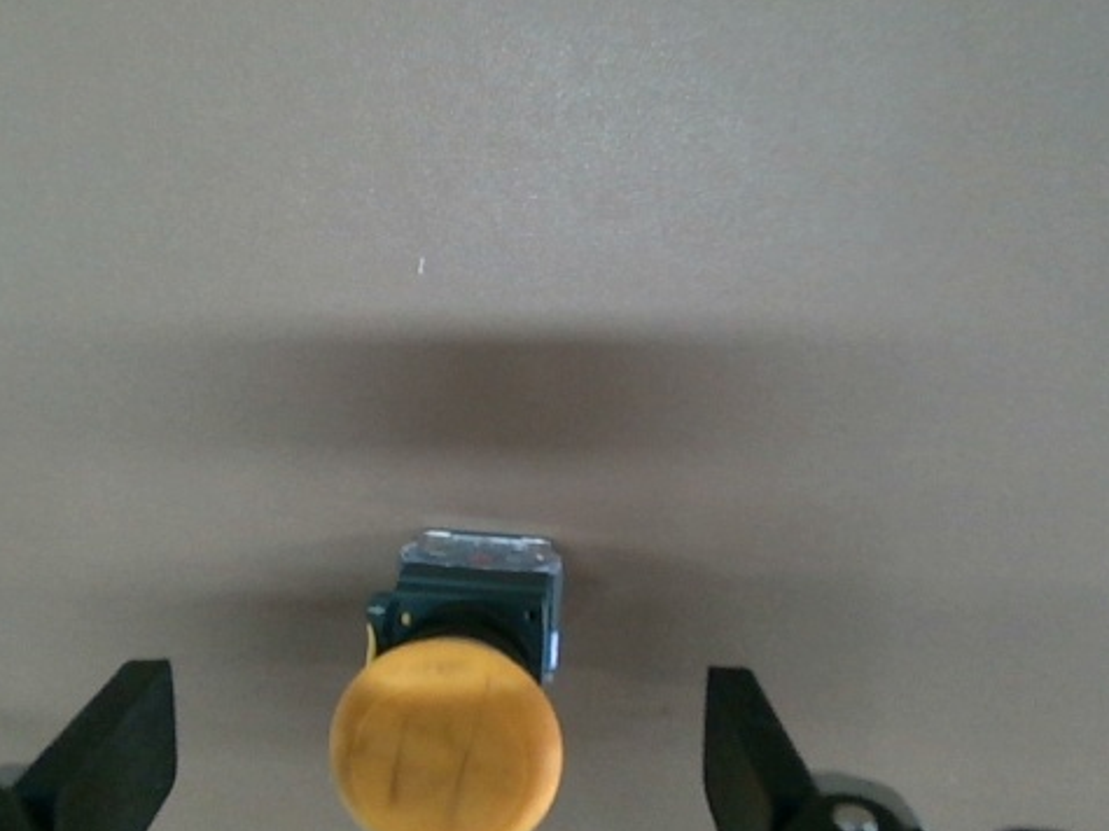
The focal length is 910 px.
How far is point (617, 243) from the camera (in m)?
0.211
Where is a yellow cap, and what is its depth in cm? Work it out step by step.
Pixel: (447, 743)
Endpoints: (330, 750), (561, 750)
Span in pixels = 561 - 330 = 231 px
True span ≈ 3.7 cm
Distance from the camera = focal length × true span / span in pixels = 910 × 3.7 / 231 = 14.6 cm
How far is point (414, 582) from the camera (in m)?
0.190
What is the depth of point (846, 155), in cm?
20.7
